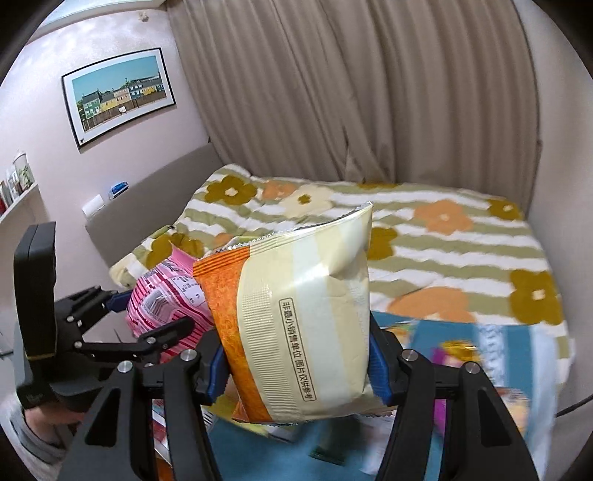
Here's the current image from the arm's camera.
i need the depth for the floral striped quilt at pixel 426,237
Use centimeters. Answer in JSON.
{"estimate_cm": 78.1}
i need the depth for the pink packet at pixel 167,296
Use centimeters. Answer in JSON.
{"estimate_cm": 17.2}
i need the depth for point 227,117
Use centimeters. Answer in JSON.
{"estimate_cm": 134.3}
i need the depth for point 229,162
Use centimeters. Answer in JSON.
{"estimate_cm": 156.3}
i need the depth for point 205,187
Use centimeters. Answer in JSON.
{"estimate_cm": 127.3}
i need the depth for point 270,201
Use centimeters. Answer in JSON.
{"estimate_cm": 123.2}
